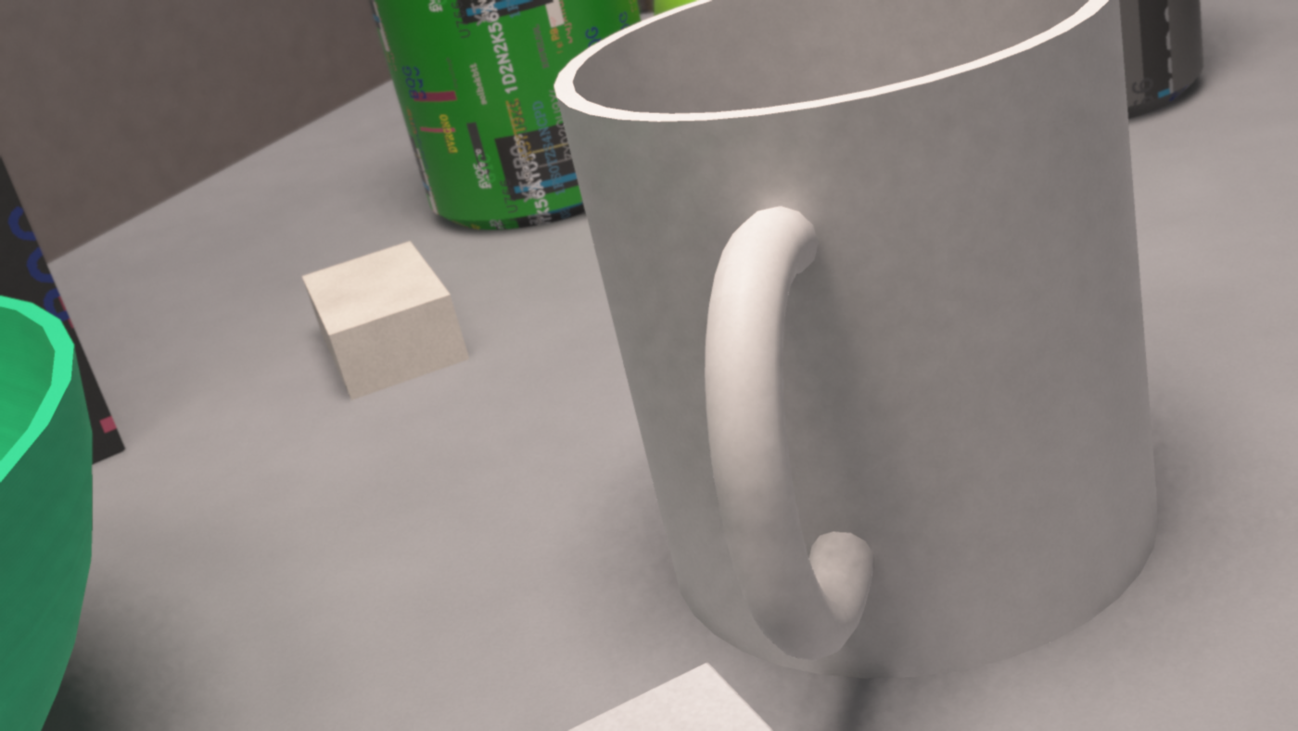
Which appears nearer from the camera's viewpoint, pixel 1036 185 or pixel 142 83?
pixel 1036 185

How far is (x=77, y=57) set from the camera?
11.095 feet

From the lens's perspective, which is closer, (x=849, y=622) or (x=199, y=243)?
(x=849, y=622)

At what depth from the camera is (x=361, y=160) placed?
0.59m

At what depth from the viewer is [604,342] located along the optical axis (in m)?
0.37

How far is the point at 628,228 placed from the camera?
216mm

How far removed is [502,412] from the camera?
1.149ft

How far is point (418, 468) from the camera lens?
0.33 meters

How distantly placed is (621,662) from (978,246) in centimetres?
9.9

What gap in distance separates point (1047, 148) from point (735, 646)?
0.10 meters

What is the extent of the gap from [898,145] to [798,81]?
0.284 ft

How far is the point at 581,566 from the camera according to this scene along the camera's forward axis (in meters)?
0.28

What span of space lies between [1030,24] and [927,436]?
0.08 metres

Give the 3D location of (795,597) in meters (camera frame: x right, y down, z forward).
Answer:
(0.019, 0.030, 0.186)

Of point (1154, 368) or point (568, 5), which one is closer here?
point (1154, 368)

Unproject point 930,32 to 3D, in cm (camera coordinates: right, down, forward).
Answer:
(5.2, -6.2, 26.5)

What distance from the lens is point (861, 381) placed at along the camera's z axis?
20.7 cm
